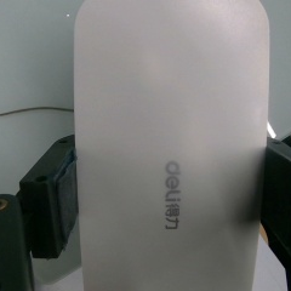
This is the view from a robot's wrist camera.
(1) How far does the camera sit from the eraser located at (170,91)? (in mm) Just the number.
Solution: 86
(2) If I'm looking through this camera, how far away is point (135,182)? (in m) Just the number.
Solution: 0.088
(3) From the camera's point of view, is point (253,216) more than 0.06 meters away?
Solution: Yes
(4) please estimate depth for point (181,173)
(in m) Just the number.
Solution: 0.088
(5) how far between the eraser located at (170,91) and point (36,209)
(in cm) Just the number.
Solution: 5.3
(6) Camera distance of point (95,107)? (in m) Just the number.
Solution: 0.087
